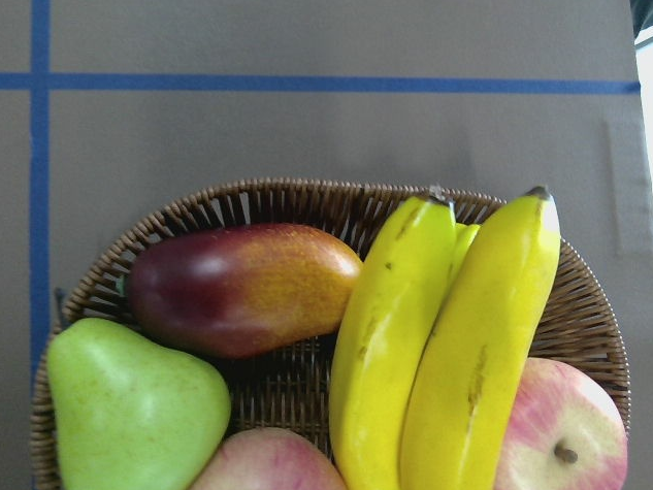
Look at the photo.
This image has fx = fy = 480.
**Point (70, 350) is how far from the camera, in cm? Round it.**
21 centimetres

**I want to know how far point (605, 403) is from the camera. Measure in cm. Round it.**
23 centimetres

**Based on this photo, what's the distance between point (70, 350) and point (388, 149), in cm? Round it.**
21 centimetres

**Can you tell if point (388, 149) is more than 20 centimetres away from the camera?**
yes

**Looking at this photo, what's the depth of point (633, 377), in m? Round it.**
0.33 metres

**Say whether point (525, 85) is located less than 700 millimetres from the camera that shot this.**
yes

